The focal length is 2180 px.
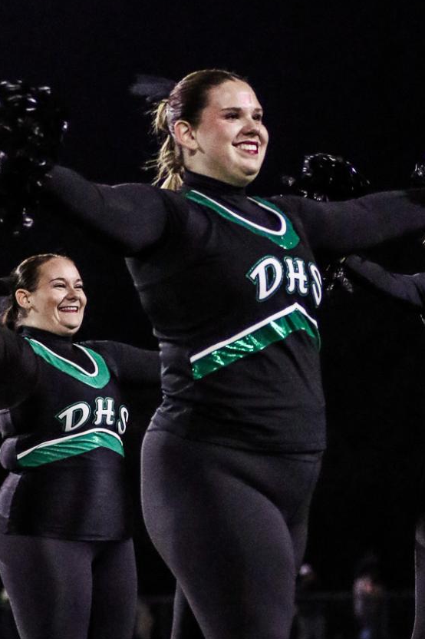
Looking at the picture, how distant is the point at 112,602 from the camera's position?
7644mm

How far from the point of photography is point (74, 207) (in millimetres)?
5062

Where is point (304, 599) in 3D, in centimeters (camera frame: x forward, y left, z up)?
(4143, -176, -532)

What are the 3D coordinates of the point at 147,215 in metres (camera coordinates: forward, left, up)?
(5.25, 0.16, 0.25)

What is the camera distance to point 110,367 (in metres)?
7.95

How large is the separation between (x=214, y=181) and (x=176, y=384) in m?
0.53

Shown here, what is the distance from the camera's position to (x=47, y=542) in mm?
7430

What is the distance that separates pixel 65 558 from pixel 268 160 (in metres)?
47.7

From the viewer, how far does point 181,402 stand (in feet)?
17.9

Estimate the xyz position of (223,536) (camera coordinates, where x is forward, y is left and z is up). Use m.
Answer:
(5.27, -0.03, -0.52)

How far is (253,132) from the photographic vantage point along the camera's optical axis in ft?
18.4

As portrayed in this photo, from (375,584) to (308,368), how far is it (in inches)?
1597

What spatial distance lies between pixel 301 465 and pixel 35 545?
7.12 feet

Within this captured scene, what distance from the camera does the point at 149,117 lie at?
628 cm

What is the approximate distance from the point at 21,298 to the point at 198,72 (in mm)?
2514

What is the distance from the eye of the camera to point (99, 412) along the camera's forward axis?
25.5 ft

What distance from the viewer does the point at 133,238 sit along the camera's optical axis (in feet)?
17.1
